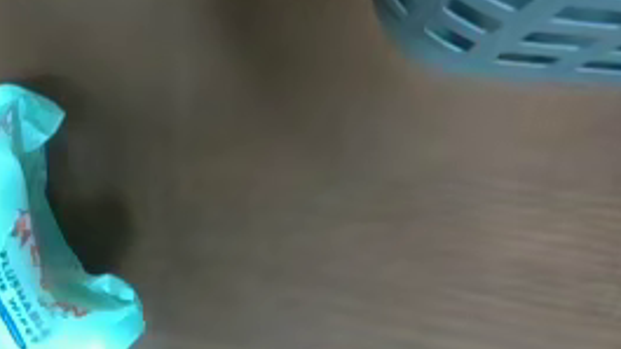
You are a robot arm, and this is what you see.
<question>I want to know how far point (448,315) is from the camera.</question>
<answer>Approximately 32.3cm</answer>
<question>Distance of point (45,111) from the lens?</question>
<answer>Approximately 25.9cm</answer>
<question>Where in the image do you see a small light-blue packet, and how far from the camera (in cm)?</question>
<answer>(17,249), 23.8cm</answer>
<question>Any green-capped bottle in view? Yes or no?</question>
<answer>No</answer>
